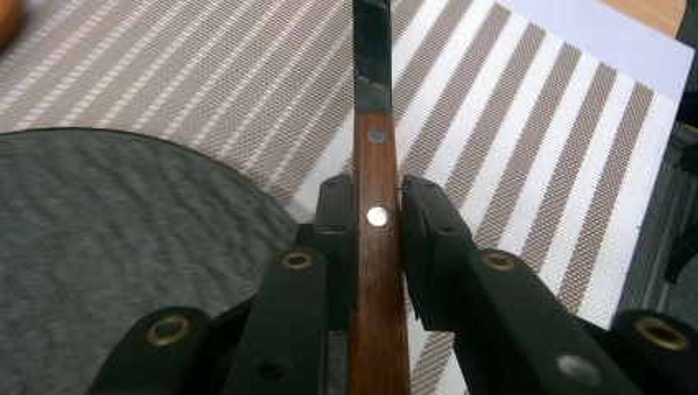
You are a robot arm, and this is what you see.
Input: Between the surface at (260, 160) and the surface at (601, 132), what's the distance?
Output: Looks like 18.0 centimeters.
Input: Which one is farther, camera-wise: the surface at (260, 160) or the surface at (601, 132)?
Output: The surface at (601, 132).
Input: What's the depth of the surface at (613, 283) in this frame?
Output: About 17.1 centimeters from the camera.
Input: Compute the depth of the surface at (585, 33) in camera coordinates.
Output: I'd estimate 20.6 centimeters.
